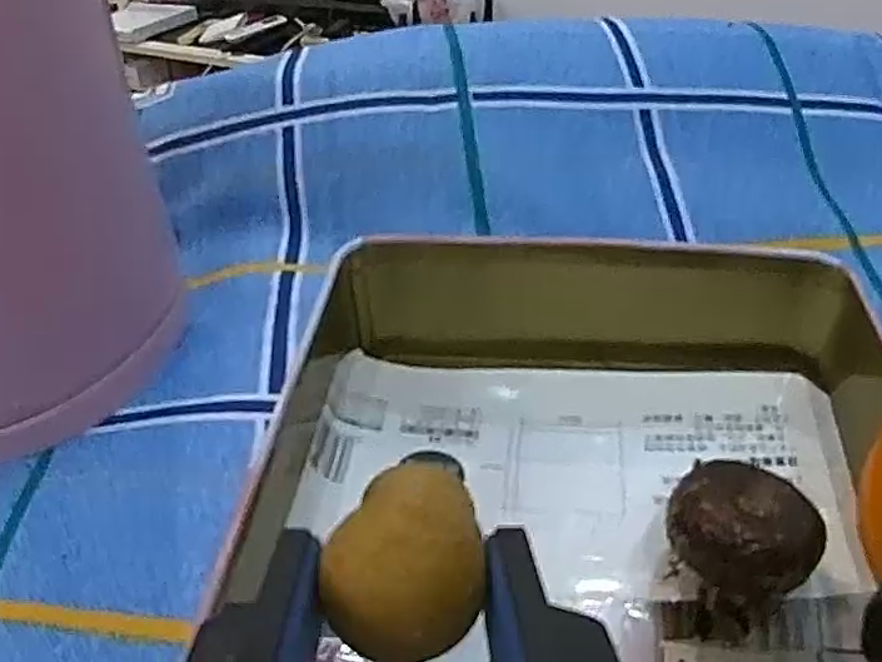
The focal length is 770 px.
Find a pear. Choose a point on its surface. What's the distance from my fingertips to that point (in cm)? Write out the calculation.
Where the fingertips would meet: pixel (403, 558), depth ≈ 13.1 cm
Pear: pixel (403, 568), depth ≈ 10.5 cm
Ahead = object depth − fingertip depth = 10.5 − 13.1 = -2.6 cm
Right of the fingertips ≈ 0.0 cm
Down from the fingertips ≈ -0.5 cm
Straight-line distance = √(ahead² + right² + down²) = √((-2.6)² + 0.0² + (-0.5)²) = 2.6 cm
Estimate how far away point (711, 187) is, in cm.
29.6
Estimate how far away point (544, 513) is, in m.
0.195
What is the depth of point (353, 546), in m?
0.108
